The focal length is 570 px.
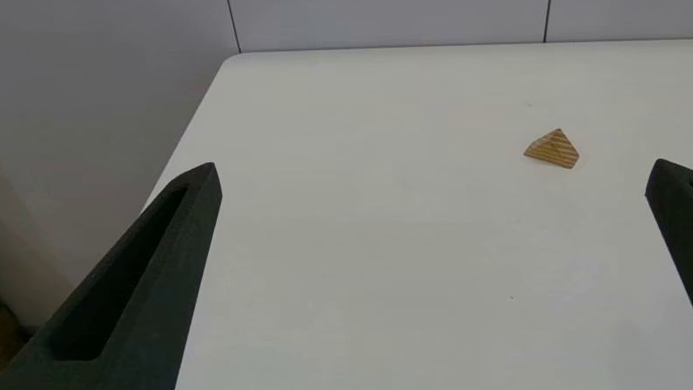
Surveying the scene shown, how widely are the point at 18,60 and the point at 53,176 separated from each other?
0.194 metres

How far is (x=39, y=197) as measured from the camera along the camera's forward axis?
3.074ft

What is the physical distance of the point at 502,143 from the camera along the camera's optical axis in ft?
1.806

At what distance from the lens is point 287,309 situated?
41.5 cm

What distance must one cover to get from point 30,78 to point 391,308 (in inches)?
25.29

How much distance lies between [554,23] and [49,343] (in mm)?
720

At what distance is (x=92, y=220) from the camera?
963mm

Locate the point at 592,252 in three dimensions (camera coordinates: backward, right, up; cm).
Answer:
(-42.9, 19.3, -4.5)

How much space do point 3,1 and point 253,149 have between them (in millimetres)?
402

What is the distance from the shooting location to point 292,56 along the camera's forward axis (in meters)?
0.730

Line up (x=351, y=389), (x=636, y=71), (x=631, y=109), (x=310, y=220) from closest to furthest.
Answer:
(x=351, y=389), (x=310, y=220), (x=631, y=109), (x=636, y=71)

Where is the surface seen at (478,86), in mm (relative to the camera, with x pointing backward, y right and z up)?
(-636, 151, 124)

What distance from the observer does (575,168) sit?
51.1cm

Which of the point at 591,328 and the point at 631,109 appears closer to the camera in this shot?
the point at 591,328

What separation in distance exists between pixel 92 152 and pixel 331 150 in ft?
1.541

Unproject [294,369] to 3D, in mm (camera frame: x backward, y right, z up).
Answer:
(-376, -33, -114)

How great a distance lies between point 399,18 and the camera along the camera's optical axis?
70.5 centimetres

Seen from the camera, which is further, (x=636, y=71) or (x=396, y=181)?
(x=636, y=71)

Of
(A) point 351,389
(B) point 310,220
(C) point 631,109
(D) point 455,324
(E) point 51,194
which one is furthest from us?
(E) point 51,194

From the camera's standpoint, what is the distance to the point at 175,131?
838mm

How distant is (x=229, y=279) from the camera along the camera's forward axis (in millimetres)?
444

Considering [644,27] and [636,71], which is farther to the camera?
[644,27]

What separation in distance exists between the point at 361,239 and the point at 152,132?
0.490 m
